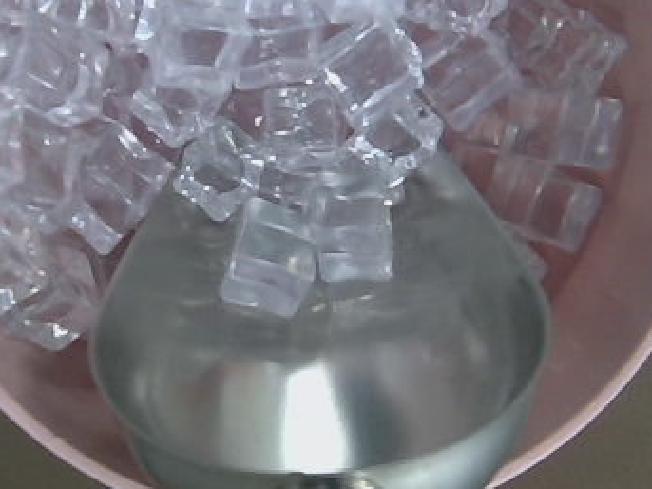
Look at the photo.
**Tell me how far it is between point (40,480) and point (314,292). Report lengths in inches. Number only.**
6

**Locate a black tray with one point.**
Not visible

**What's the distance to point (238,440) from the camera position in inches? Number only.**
6

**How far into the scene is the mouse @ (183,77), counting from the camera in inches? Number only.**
Not in this picture

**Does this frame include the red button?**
No

